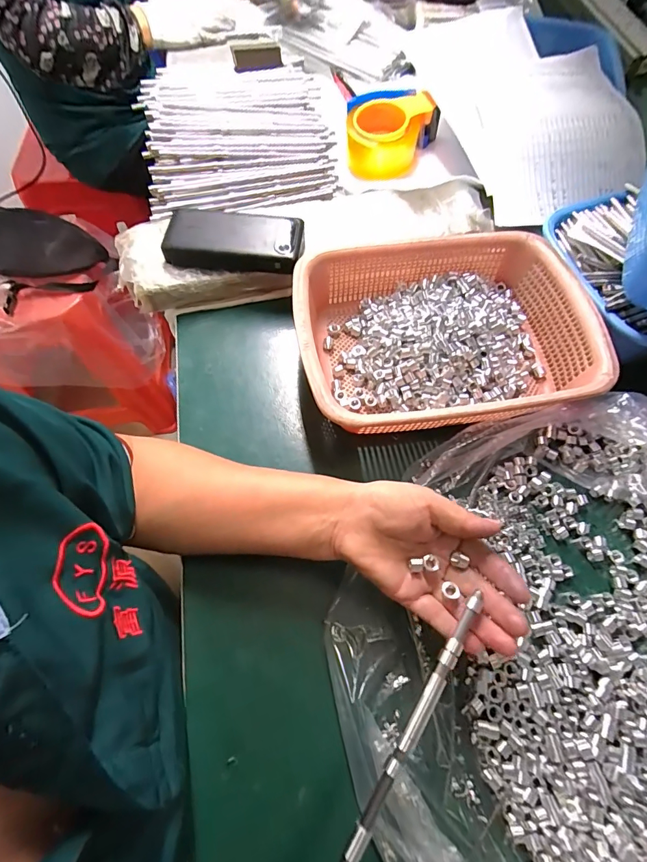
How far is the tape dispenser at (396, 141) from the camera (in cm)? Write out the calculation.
Opposite edges: (347, 111), (435, 111)
True size ~ 13.1 cm
Apparent size = 435 - 347 = 88 px
Focal length ~ 410 px
Distance = focal length * true size / apparent size = 410 * 13.1 / 88 = 61.0 cm
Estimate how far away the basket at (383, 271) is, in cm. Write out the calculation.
Opposite edges: (299, 355), (602, 318)
True size ~ 31.9 cm
Apparent size = sqrt((602 - 299)**2 + (355 - 318)**2) = 305 px
Distance = focal length * true size / apparent size = 410 * 31.9 / 305 = 42.9 cm
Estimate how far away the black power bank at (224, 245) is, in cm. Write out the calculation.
Opposite edges: (162, 238), (302, 249)
True size ~ 16.2 cm
Apparent size = sqrt((302 - 162)**2 + (249 - 238)**2) = 140 px
Distance = focal length * true size / apparent size = 410 * 16.2 / 140 = 47.4 cm
